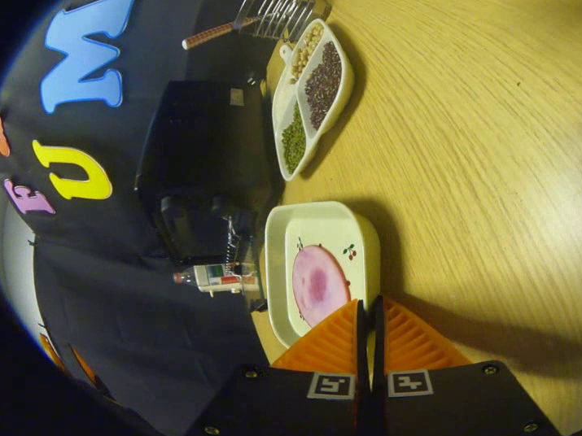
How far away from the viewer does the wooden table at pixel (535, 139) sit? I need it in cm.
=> 5.6 cm or so.
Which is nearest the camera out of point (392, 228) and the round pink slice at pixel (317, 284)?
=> Point (392, 228) is closer to the camera.
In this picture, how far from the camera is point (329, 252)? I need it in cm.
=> 18.4 cm or so.
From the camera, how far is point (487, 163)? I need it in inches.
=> 3.1 in or so.
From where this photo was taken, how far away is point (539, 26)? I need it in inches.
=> 1.4 in from the camera.
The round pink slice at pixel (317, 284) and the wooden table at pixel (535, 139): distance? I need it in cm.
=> Straight line: 17.7 cm.
